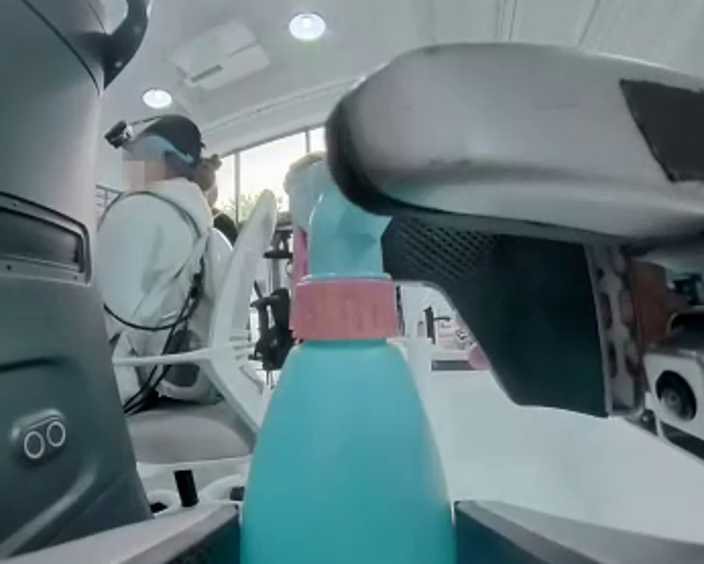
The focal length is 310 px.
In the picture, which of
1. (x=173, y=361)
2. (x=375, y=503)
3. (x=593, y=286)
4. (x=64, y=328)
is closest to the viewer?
(x=375, y=503)

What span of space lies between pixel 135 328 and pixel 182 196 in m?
0.301

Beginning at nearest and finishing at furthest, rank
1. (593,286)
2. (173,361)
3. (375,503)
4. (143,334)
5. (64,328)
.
(375,503) → (593,286) → (64,328) → (173,361) → (143,334)

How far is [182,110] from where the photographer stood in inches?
191.83

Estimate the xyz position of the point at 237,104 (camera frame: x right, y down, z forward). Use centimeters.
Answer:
(-187.5, -307.3, 493.1)

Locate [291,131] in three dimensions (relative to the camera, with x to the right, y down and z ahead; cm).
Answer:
(-102.5, -269.6, 537.6)

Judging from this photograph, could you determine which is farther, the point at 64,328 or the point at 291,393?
the point at 64,328

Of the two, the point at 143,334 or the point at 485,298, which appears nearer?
the point at 485,298

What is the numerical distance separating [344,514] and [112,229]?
67.7cm

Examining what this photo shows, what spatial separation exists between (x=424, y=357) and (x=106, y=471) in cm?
37.0

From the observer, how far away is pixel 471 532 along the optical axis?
0.242 ft

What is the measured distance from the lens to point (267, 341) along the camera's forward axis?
5.159 ft

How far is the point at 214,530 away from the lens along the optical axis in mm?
66

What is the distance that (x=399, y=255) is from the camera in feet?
0.367

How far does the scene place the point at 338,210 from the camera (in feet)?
0.325

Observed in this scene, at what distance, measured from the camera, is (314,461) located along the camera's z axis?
0.247ft

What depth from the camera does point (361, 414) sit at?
0.264ft

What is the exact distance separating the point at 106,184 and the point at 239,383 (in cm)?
606.3

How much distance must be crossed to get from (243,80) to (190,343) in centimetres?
548.4

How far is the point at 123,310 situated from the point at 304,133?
558.5cm

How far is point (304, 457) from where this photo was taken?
0.076 m

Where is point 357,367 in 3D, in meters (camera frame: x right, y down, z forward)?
(0.002, 0.025, 0.086)

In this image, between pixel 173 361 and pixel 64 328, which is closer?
pixel 64 328
